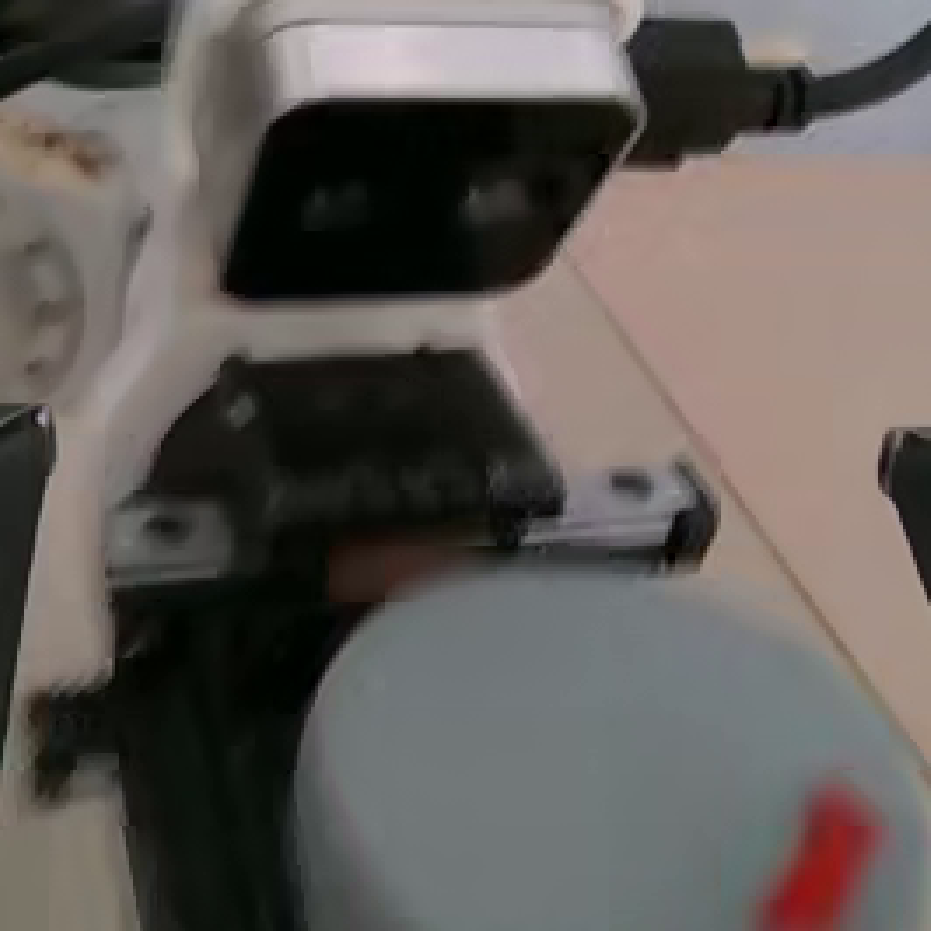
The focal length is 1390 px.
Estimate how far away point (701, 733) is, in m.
0.110
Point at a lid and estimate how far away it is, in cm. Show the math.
Location: (617, 831)
Edges: (306, 717), (917, 930)
Span in the image = sqrt((917 - 306)^2 + (930 - 717)^2) = 647 px
Real span: about 4.8 cm
Depth = focal length * real span / span in the image = 1390 * 4.8 / 647 = 10.3 cm
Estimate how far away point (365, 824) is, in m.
0.101
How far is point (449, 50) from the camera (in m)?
0.137
